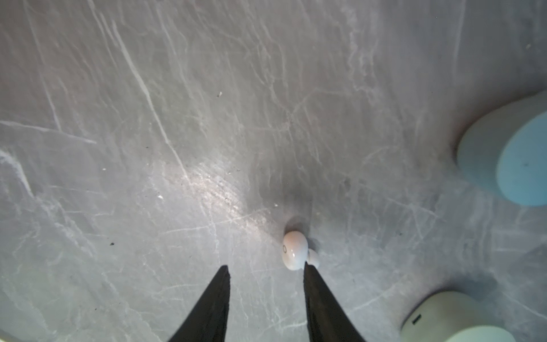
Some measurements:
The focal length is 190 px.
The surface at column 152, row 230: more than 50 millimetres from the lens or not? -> Yes.
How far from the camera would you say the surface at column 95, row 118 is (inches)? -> About 4.2 inches.
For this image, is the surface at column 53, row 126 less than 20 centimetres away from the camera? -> Yes.
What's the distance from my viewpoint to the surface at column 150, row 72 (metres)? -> About 0.098 metres.
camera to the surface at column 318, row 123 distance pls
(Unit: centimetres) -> About 10.1 centimetres.
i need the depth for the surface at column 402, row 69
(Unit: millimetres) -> About 92 millimetres.
